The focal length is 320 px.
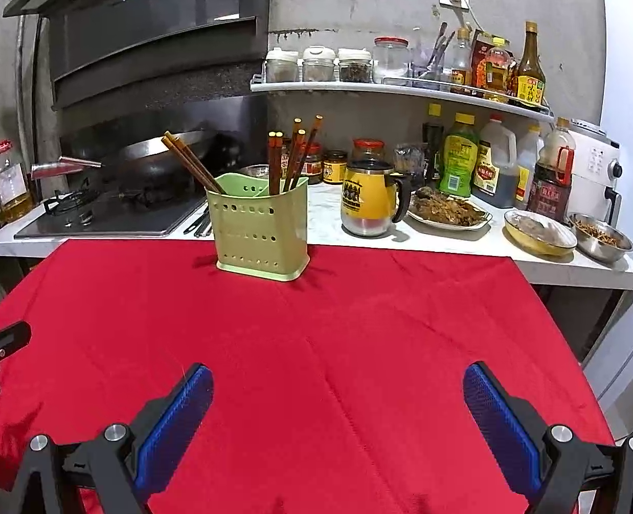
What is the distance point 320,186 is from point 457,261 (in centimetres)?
47.6

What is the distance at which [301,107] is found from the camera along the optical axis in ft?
2.716

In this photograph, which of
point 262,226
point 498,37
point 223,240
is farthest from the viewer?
point 498,37

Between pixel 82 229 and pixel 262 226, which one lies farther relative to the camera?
pixel 82 229

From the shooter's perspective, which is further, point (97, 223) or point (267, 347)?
point (97, 223)

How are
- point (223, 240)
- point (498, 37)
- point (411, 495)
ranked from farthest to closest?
1. point (498, 37)
2. point (223, 240)
3. point (411, 495)

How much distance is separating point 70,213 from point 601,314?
1613 mm

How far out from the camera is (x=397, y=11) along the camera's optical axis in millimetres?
649

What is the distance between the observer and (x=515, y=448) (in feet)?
0.200

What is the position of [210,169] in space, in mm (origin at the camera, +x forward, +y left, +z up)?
(925, 333, 275)

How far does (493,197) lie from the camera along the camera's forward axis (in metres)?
0.762

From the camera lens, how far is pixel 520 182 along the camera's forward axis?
0.728 meters

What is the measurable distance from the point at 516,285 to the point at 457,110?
55.2cm

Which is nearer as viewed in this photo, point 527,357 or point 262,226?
point 527,357

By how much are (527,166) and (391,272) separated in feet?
1.927

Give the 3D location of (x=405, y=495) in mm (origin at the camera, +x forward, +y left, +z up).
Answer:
(190, -68, -189)

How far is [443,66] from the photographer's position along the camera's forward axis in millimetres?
644

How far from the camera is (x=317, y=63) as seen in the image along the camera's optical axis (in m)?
0.681

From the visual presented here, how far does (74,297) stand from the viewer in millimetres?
414

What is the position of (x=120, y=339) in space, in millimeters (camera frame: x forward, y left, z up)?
(344, 258, -101)

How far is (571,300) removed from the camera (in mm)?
743

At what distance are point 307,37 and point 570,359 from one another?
92.9 cm

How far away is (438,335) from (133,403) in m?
0.358
